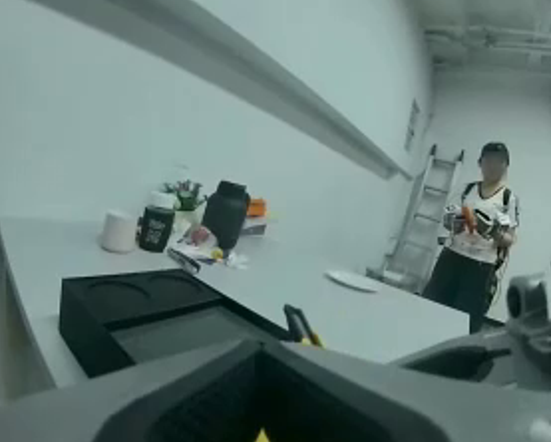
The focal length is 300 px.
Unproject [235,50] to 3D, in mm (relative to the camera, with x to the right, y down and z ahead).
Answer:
(-145, -638, 1011)

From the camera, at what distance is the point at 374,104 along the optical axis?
2.098m

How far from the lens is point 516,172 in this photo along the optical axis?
3244 millimetres

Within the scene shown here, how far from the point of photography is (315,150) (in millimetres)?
1693

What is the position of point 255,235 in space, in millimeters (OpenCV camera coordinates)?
(-81, 63, 1236)

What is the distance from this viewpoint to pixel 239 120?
3.760 feet

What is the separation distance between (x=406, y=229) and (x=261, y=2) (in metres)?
3.642

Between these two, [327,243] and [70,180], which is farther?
[327,243]

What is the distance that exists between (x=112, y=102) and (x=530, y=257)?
14.419 feet

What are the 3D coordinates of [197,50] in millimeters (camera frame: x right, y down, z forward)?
(-258, -569, 889)

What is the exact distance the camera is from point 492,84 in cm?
338.8

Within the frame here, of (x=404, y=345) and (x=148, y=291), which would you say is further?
(x=404, y=345)

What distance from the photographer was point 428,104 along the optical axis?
148.35 inches

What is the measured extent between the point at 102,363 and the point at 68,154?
643mm

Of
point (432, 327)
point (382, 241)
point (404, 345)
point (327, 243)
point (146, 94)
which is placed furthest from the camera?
point (382, 241)

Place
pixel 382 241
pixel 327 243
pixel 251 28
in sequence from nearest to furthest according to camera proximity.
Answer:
pixel 251 28 < pixel 327 243 < pixel 382 241

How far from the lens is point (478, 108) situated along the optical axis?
11.510 feet

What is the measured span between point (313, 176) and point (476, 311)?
1303mm

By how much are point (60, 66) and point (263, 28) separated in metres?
0.748

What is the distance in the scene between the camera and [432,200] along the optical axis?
3842 mm

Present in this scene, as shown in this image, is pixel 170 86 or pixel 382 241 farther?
pixel 382 241

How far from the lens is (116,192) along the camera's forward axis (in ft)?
2.660

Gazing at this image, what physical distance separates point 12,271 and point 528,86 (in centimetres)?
503.9
